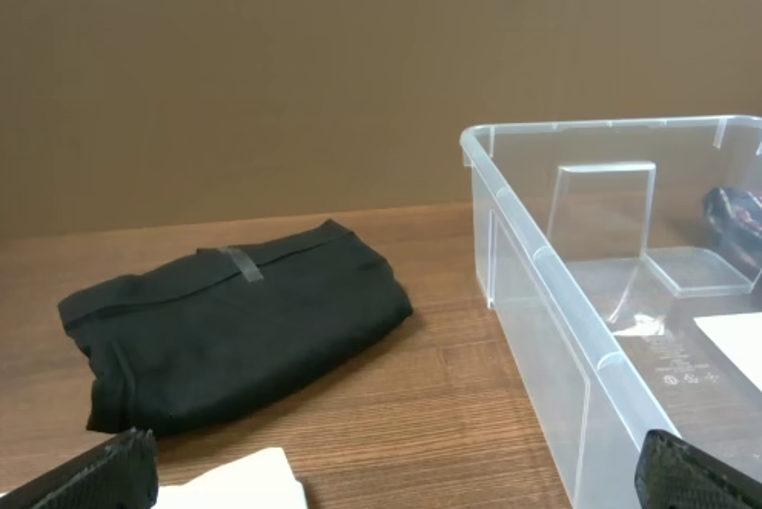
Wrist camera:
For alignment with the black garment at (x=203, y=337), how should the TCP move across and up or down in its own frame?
It's 13.7 centimeters left and 11.7 centimeters down in the gripper's frame.
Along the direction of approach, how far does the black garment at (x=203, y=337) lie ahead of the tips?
About 22.0 centimeters along the axis.
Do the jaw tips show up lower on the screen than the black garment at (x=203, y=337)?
Yes.
